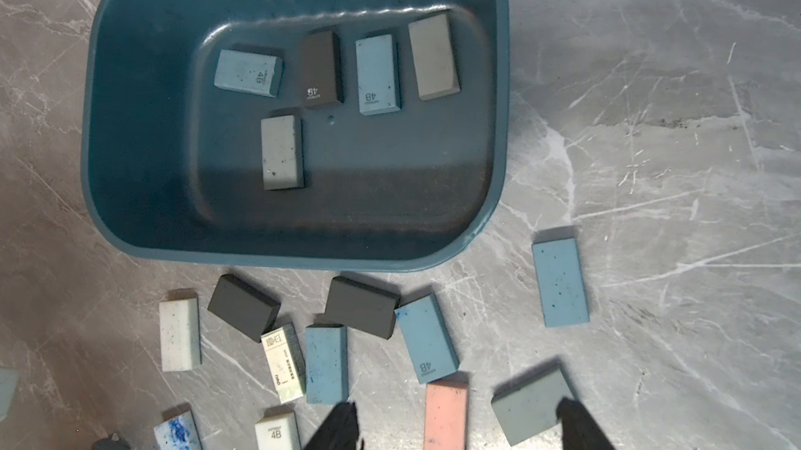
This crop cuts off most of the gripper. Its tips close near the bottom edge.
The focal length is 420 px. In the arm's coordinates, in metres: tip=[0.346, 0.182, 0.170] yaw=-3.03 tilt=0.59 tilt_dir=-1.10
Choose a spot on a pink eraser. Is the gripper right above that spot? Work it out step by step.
Pink eraser: pixel (445, 419)
Spot straight below the gripper: (521, 302)
Error right in the image ≈ -0.044 m
Error up in the image ≈ -0.063 m
Image right, in the arm's axes = (cos(yaw), sin(yaw)) = (cos(-3.03), sin(-3.03)) = (-0.994, -0.111)
Image up, in the arm's axes = (-sin(yaw), cos(yaw)) = (0.111, -0.994)
Move = error right × image right + error up × image up = -0.044 × (-0.994, -0.111) + (-0.063) × (0.111, -0.994) = (0.037, 0.068) m
Goal = tip + move = (0.346, 0.182) + (0.037, 0.068) = (0.383, 0.250) m
Length of the move = √(0.037² + 0.068²) = 0.077 m
Lined up (within 0.02 m)? 0.077 ≥ 0.02, so no
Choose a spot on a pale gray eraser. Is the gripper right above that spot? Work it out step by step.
Pale gray eraser: pixel (280, 127)
Spot straight below the gripper: (521, 302)
Error right in the image ≈ -0.155 m
Error up in the image ≈ 0.101 m
Image right, in the arm's axes = (cos(yaw), sin(yaw)) = (cos(-3.03), sin(-3.03)) = (-0.994, -0.111)
Image up, in the arm's axes = (-sin(yaw), cos(yaw)) = (0.111, -0.994)
Move = error right × image right + error up × image up = -0.155 × (-0.994, -0.111) + 0.101 × (0.111, -0.994) = (0.165, -0.083) m
Goal = tip + move = (0.346, 0.182) + (0.165, -0.083) = (0.511, 0.099) m
Length of the move = √(0.165² + (-0.083)²) = 0.185 m
Lined up (within 0.02 m)? 0.185 ≥ 0.02, so no
